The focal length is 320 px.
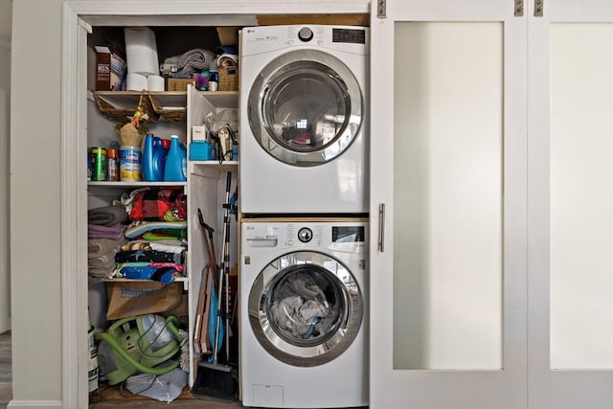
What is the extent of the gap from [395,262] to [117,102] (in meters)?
1.91

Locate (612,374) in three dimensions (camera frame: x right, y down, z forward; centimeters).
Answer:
(147, 82, 154)

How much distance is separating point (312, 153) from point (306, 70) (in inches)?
16.8

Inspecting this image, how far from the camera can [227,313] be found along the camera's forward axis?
6.23 feet

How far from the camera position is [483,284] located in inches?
61.4

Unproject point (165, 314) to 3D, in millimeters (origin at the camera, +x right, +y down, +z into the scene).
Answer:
(-914, 712, 2076)

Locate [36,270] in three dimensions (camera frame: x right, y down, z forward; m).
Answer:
(-1.31, 0.32, 1.56)

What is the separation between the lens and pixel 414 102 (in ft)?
5.12

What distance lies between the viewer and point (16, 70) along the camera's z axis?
154 centimetres

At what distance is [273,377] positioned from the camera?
1592mm

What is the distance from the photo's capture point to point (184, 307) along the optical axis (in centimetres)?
208

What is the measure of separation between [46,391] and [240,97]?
1.72 meters

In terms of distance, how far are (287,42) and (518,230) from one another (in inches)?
56.8

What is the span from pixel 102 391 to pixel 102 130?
152 cm

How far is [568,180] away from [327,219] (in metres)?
1.18

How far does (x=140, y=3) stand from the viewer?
5.11ft

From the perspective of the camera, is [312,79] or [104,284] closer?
[312,79]

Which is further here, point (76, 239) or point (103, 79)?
point (103, 79)

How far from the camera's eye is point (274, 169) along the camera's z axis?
1.61 m

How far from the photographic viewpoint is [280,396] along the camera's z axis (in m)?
1.59
